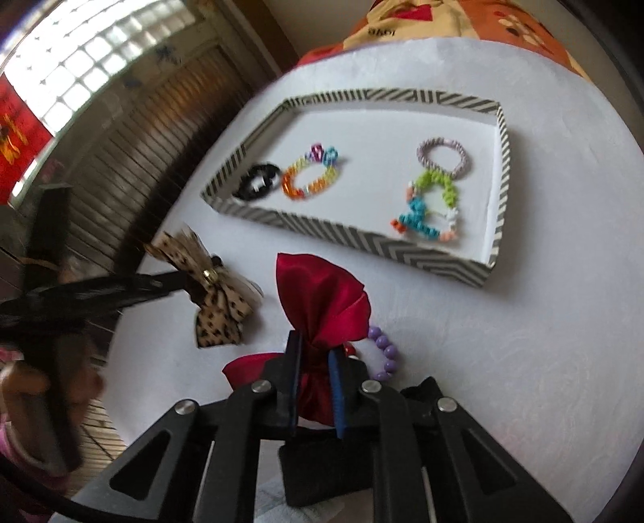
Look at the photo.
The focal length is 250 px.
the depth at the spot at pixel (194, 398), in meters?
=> 0.209 m, roughly.
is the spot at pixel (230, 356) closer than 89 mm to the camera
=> No
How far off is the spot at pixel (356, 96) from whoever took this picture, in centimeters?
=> Roughly 27.8 cm from the viewpoint.
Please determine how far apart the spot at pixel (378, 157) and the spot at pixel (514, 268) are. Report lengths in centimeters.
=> Around 17.8 cm, point to point.
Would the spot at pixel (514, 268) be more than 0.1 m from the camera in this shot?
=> Yes
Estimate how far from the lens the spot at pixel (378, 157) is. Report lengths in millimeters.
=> Roughly 241 mm from the viewpoint.
